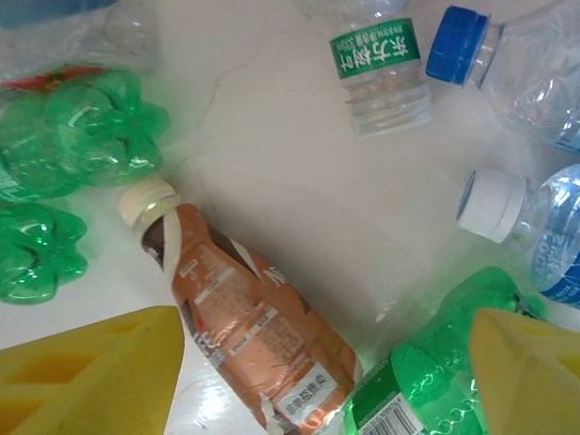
Which way do you shift the gripper sideways to narrow the gap between it and the brown-labelled bottle at 249,333?
left
Judging by the photo, is the green bottle at 430,382 more to the left or more to the right than the brown-labelled bottle at 249,333?
right
